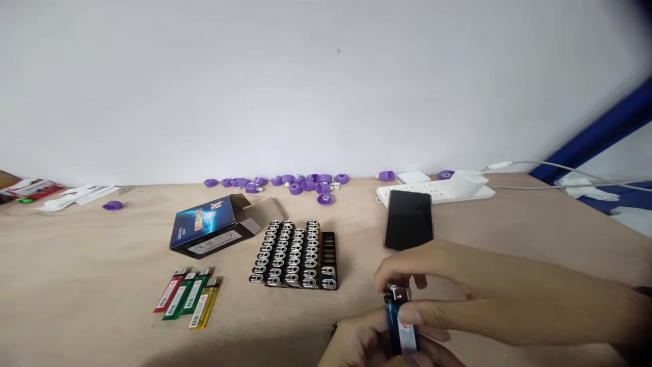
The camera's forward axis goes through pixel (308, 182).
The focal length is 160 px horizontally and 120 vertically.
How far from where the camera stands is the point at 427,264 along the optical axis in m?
0.128

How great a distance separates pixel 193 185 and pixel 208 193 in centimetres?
9.3

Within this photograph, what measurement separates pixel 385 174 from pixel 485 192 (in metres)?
0.205

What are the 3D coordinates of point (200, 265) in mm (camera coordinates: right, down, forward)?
(-222, 227, 324)

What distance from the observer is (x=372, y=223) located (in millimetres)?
340

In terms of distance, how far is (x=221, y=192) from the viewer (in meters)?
0.558

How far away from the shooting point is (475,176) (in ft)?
0.991

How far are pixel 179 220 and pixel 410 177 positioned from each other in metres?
0.569

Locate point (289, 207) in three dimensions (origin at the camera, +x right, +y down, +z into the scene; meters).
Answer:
(-0.052, 0.090, 0.422)

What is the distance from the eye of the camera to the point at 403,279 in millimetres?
168

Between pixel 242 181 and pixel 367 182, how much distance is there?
39.8 centimetres

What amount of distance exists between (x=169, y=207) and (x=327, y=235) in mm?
552

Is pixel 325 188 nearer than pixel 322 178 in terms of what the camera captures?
Yes

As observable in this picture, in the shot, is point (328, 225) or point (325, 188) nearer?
point (328, 225)

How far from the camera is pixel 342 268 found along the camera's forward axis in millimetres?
276

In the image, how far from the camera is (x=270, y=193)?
0.491 m

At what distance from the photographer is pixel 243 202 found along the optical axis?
1.433 feet

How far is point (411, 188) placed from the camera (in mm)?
386

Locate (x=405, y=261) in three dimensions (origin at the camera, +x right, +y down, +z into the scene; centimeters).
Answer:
(8.8, 9.5, 14.2)

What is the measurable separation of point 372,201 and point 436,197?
13.3 cm

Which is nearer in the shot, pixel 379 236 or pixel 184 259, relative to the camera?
pixel 379 236
